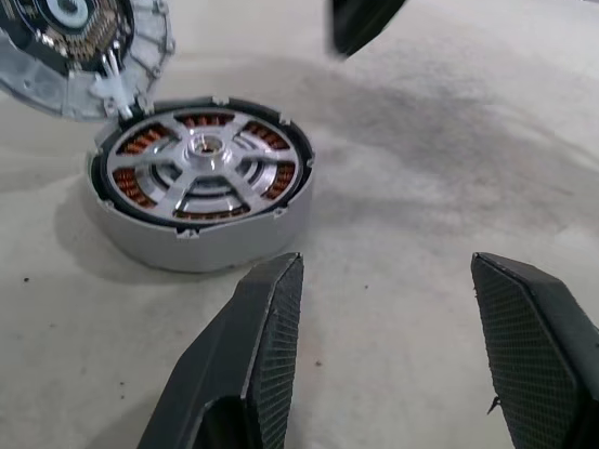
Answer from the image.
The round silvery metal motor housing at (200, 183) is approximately 8cm in width.
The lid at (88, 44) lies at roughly 17cm from the camera.
